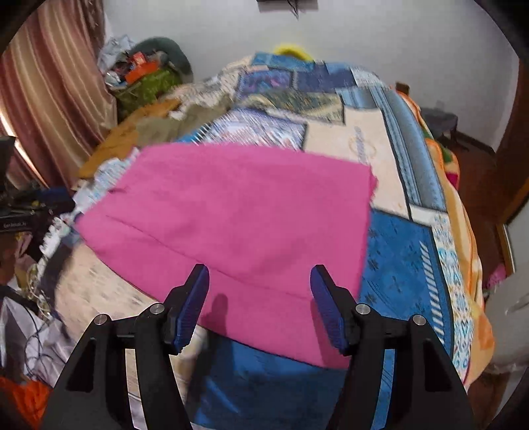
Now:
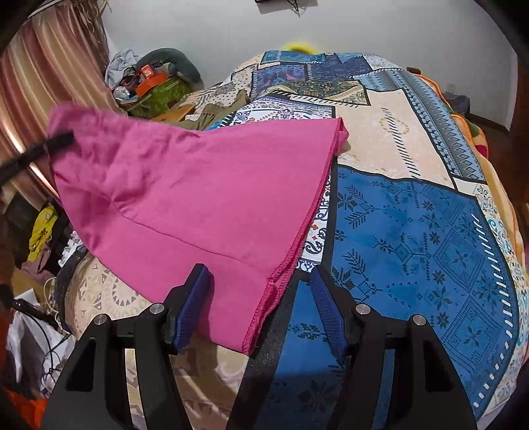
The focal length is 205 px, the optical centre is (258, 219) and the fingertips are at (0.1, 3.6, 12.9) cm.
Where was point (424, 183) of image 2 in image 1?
[374, 210]
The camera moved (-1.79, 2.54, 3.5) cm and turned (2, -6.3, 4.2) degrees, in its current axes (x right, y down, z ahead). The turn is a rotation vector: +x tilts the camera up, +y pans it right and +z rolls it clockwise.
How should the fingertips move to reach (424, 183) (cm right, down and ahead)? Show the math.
Match in image 1: (374, 210)
Lens distortion: too large to triangulate
Depth by eye ≈ 17.1 cm
Right of the camera ≈ 18.7 cm
Down from the camera ≈ -4.0 cm
Offset = (right, down, depth) - fingertips = (18.7, -4.0, 17.1) - (0.1, 3.6, 12.9) = (18.6, -7.6, 4.2) cm
Would the fingertips close on that exact spot? no
